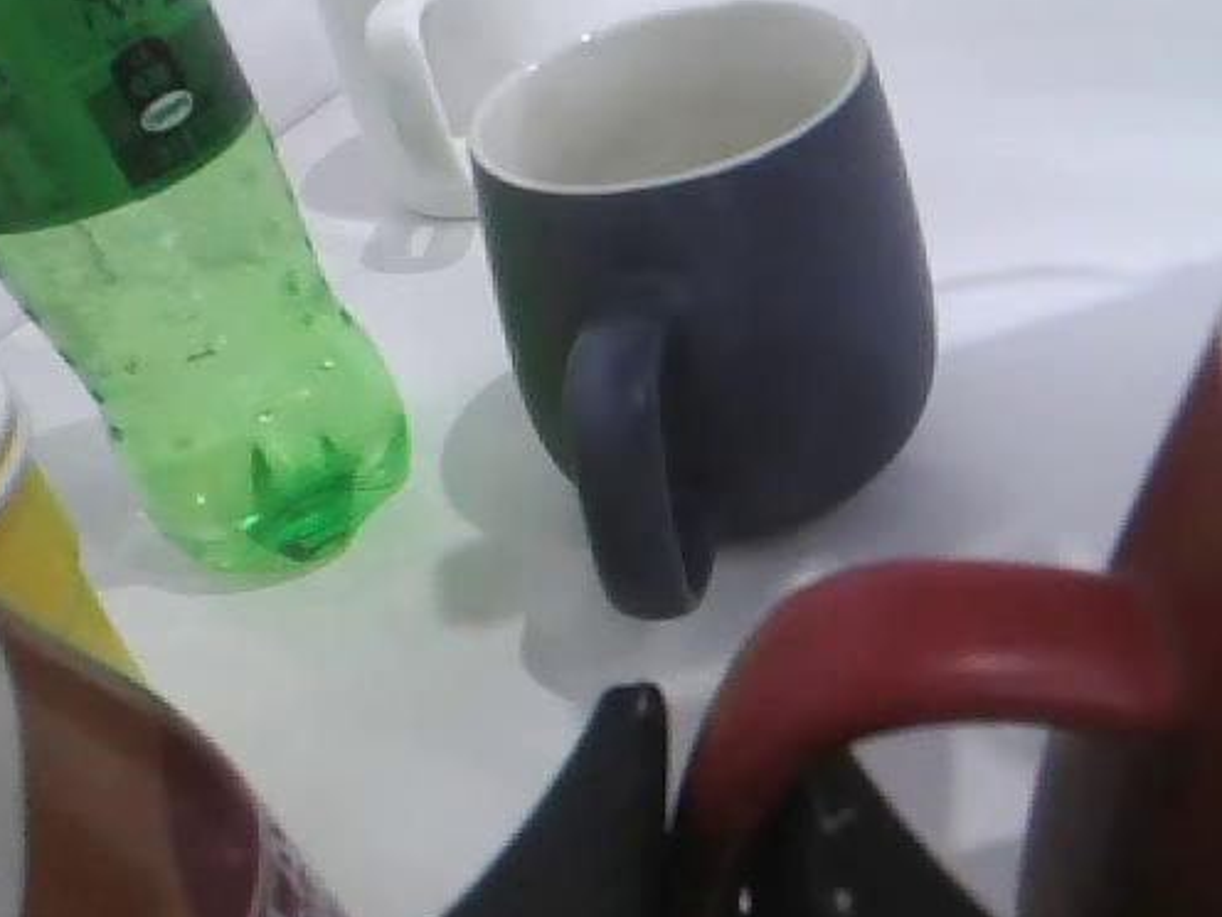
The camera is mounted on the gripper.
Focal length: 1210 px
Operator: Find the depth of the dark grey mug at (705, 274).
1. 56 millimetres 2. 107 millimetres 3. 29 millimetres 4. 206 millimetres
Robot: 4. 206 millimetres
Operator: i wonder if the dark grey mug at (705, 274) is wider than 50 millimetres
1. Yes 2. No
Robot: 1. Yes
